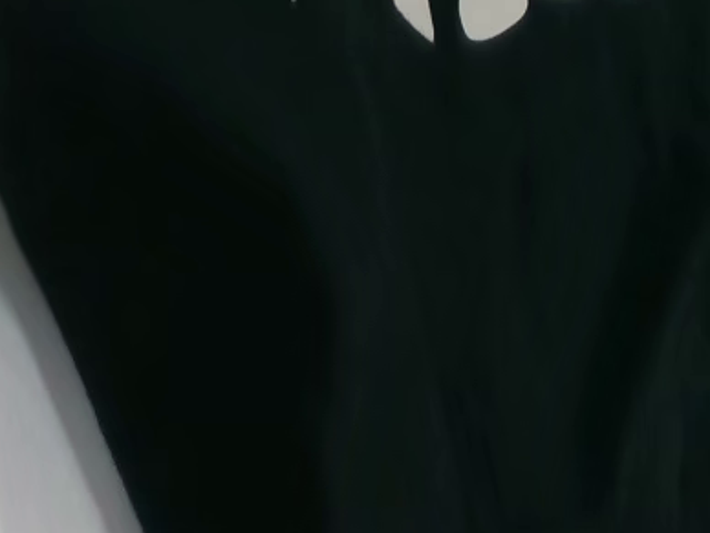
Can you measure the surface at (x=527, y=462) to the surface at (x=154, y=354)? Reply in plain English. That's roughly 0.110 m.
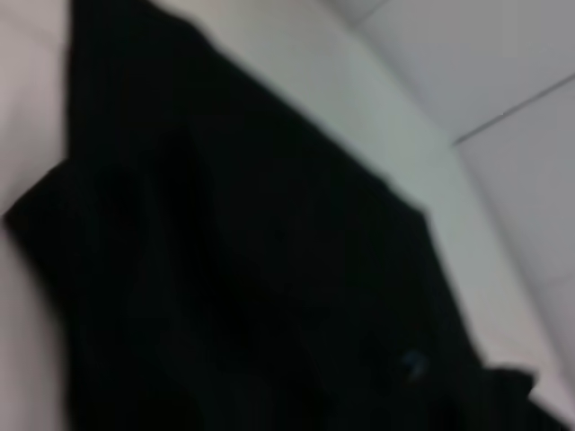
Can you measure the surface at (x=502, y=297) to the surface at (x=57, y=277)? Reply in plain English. That's roughly 0.739 m.
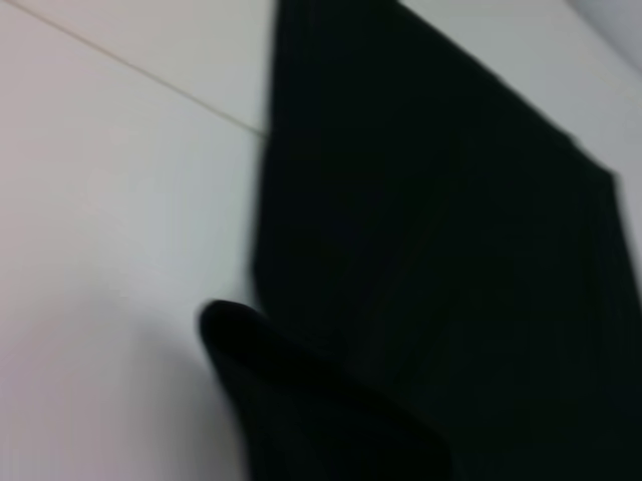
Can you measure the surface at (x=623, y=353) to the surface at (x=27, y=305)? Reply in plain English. That's roughly 0.522 m.
